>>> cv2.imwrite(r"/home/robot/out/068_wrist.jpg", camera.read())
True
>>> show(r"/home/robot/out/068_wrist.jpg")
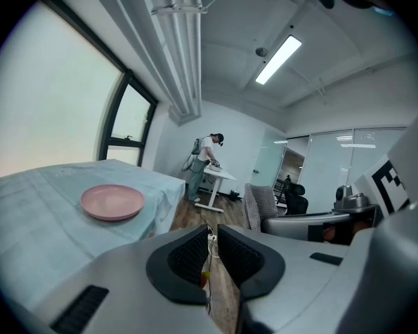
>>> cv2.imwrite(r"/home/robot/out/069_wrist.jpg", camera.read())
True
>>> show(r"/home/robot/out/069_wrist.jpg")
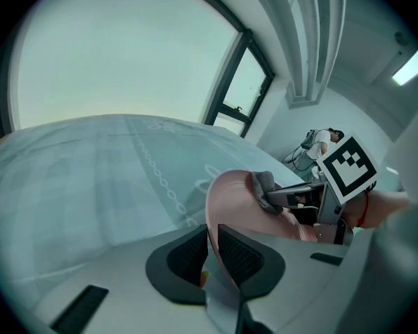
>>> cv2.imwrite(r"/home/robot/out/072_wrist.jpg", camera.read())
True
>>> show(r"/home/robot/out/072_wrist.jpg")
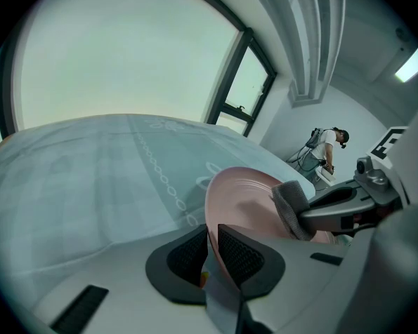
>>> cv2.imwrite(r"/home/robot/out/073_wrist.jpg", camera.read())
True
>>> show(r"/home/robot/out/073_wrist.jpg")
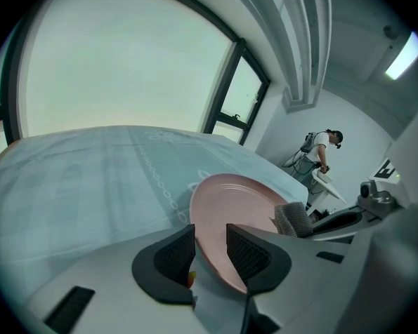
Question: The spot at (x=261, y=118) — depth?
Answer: 5.2 feet

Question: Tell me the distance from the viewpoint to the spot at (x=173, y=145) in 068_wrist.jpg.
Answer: 9.4 feet

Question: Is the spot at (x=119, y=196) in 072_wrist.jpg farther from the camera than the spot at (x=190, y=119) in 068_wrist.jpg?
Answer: no

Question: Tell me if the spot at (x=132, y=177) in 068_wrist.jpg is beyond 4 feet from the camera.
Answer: no

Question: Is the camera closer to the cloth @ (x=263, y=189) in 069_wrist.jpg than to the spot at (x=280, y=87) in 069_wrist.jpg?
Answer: yes

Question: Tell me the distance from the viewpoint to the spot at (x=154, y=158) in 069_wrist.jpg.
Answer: 0.7 feet

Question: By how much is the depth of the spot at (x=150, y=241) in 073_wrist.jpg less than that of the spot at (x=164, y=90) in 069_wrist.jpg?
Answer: 2.2 feet

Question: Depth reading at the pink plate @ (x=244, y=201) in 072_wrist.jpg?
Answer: 0.5 feet

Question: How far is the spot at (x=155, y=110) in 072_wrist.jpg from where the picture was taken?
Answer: 2.6 feet

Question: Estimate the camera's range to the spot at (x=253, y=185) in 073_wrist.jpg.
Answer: 0.9 feet

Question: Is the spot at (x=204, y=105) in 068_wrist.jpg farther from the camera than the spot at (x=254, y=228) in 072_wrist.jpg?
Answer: yes

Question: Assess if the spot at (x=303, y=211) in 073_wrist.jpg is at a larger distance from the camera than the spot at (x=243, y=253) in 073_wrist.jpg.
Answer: yes

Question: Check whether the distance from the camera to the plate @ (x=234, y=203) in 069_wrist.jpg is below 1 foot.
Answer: yes

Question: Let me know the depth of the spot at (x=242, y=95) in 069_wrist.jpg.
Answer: 4.2 feet

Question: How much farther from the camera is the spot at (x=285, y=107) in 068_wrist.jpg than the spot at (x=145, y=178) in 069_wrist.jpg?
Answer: 8.6 feet

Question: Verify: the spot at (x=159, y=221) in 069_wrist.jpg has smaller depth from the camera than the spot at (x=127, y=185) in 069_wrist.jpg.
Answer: yes

